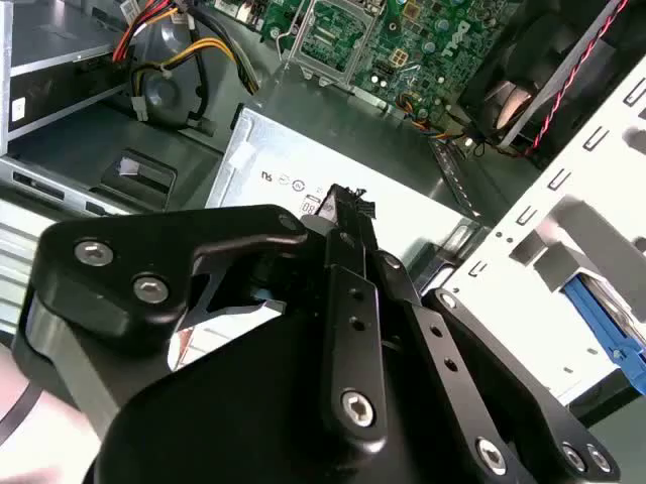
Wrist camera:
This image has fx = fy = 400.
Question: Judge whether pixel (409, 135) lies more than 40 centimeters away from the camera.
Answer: No.

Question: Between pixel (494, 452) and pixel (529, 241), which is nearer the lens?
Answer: Pixel (494, 452).

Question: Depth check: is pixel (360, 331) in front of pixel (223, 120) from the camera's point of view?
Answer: Yes.

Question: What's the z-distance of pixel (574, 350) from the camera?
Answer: 48.0 centimeters.

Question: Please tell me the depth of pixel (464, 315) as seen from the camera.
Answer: 11.4 centimeters.

